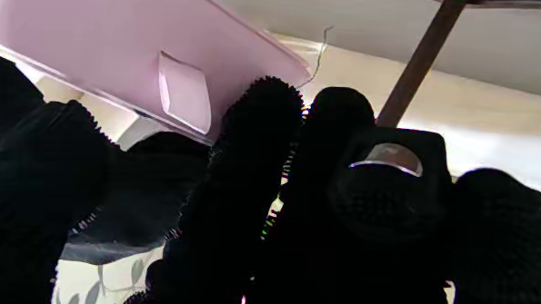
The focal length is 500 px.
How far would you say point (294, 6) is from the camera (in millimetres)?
603

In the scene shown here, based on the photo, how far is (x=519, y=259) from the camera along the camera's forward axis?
3.36 inches

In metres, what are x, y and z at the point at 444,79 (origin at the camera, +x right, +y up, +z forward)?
(0.184, 0.079, 0.539)

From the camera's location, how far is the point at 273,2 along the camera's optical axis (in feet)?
2.06

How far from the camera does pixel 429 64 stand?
0.34 m

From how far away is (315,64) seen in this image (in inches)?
26.65

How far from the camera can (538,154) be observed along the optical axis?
1.478 ft

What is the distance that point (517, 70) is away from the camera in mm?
453

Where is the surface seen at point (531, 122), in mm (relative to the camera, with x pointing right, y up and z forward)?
(234, 29, 466)

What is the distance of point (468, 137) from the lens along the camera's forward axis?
0.49 m

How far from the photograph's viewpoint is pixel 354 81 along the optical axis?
631mm
